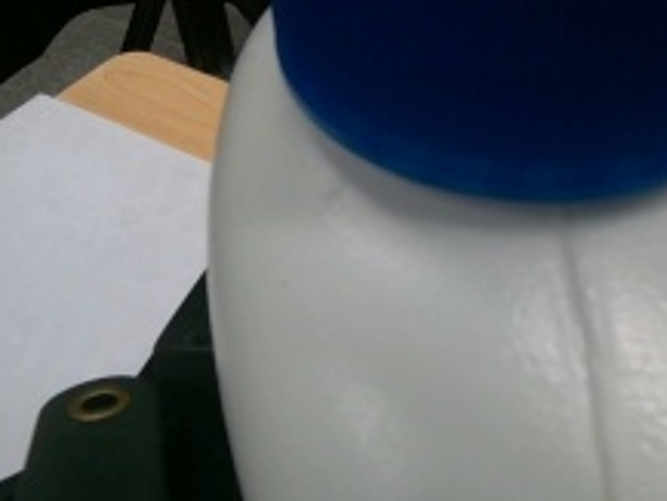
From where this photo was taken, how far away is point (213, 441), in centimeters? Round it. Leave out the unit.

9

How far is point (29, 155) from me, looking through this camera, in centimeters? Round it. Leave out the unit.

42

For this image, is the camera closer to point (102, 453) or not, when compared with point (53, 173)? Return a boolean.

true

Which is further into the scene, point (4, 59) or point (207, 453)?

point (4, 59)

